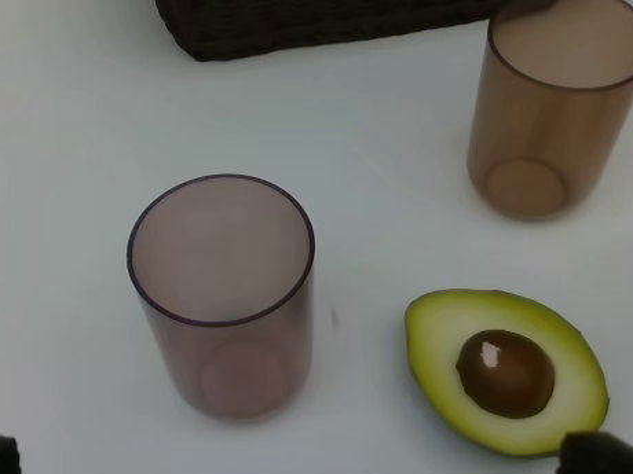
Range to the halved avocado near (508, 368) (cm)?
34.0 centimetres.
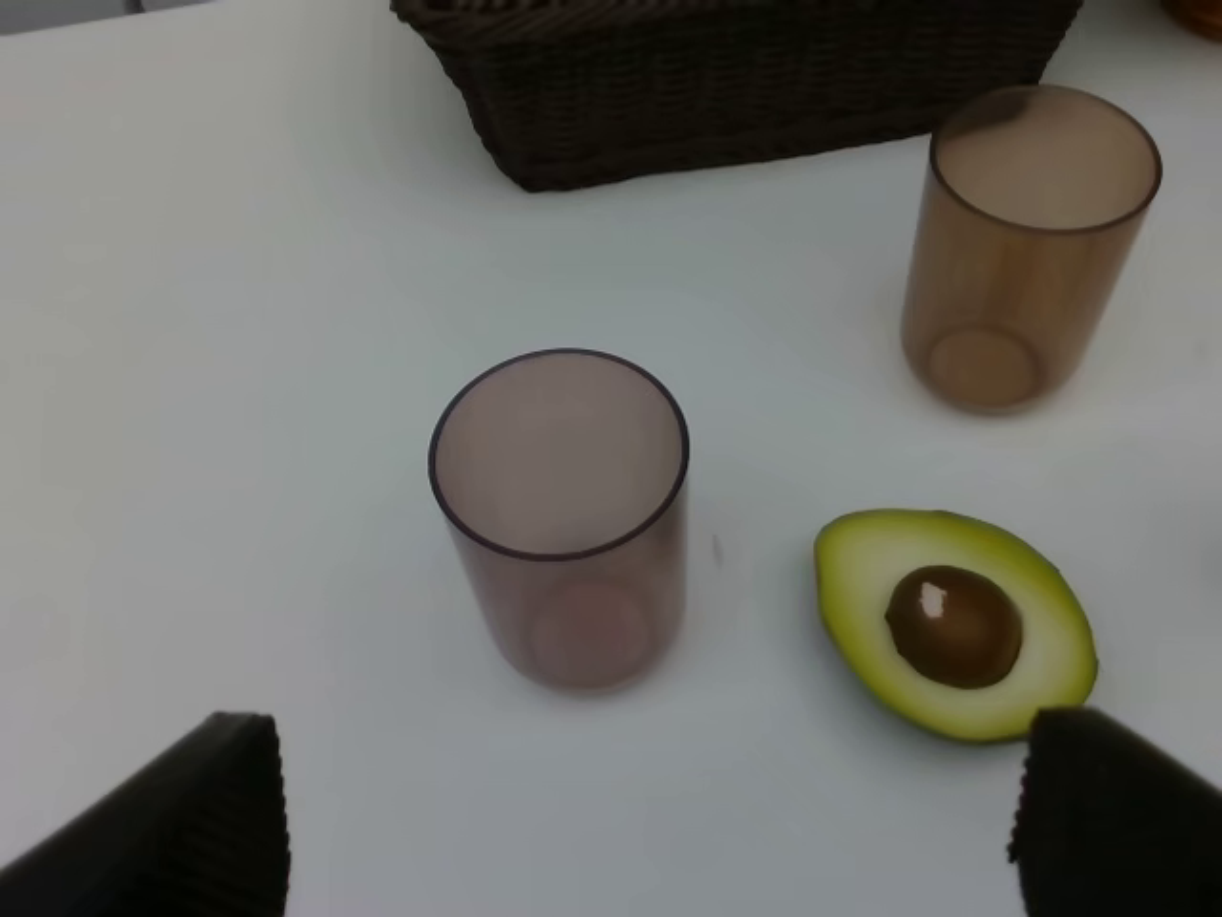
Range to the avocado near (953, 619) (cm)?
34.1 centimetres.
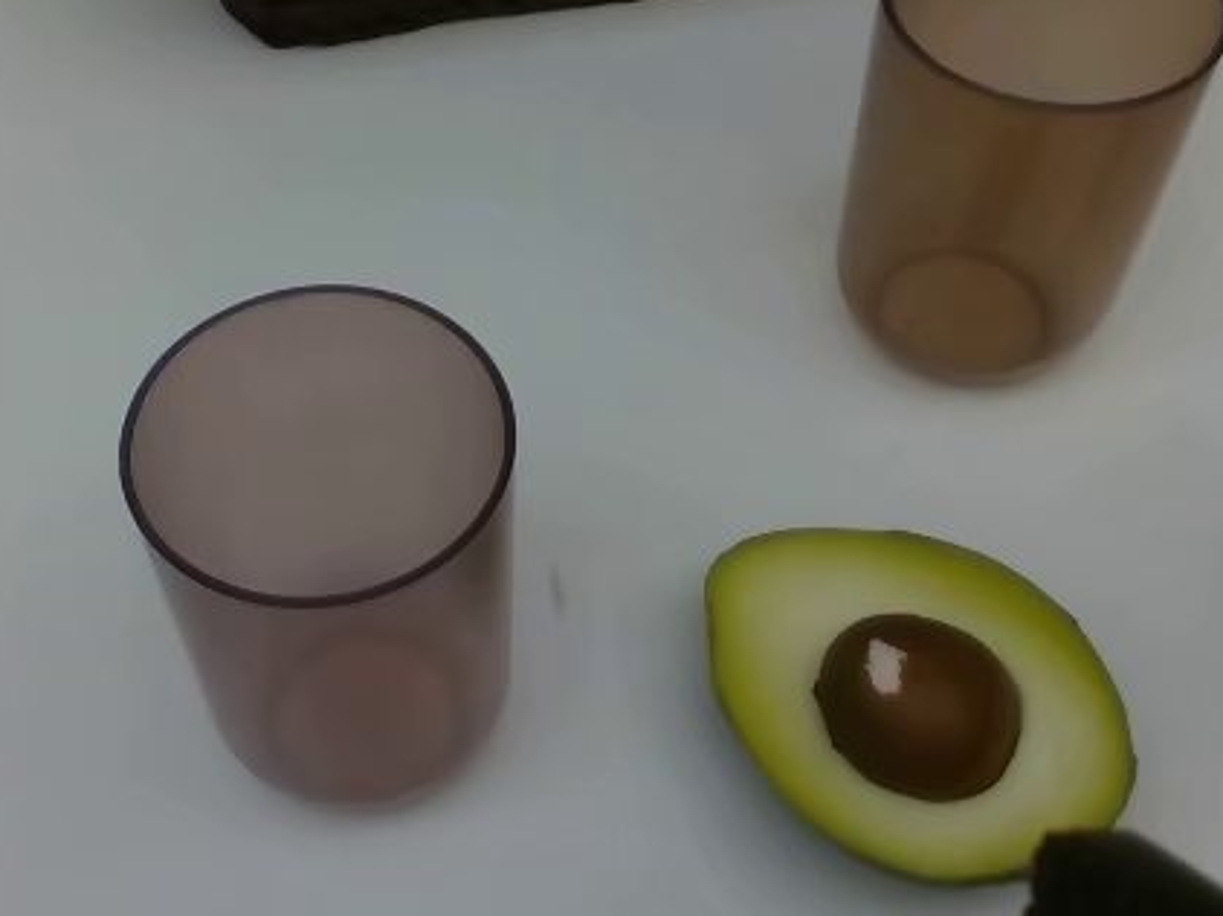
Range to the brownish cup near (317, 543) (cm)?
39.6 centimetres.
